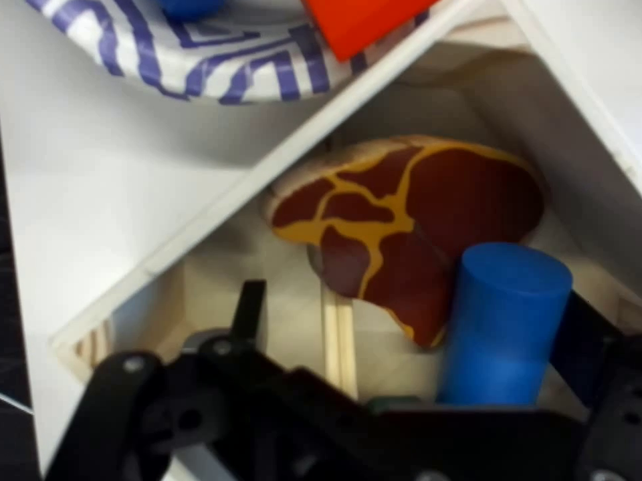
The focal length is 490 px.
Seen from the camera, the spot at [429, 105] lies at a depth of 168mm.
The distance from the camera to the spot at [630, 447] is 78mm.
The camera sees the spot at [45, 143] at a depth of 168mm.
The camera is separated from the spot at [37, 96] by 165mm.
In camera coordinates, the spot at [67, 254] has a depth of 175mm.
